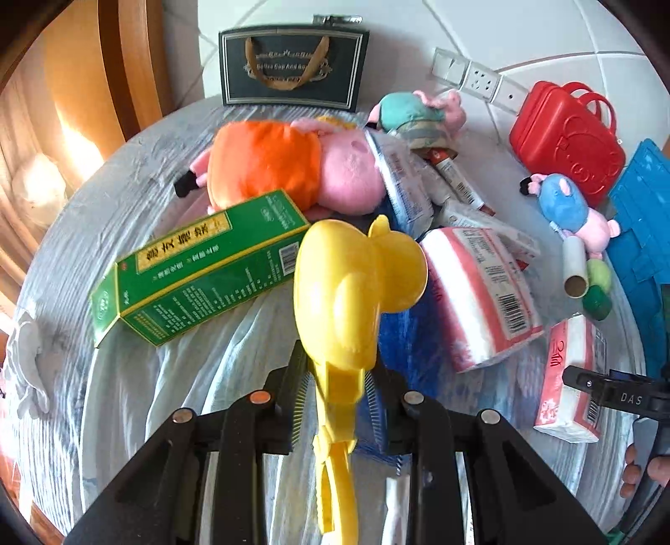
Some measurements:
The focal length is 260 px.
| sensor-to-pixel column 232, row 473 distance | 1.8 inches |
| larger camera distance pixel column 301, row 365 or pixel column 356, row 199 | pixel column 356, row 199 |
| proximity winner pixel column 373, row 188 vs pixel column 281, row 351 | pixel column 281, row 351 |
| pixel column 147, row 175 depth | 11.1 inches |
| camera depth of pixel column 118, row 332 | 6.4 inches |
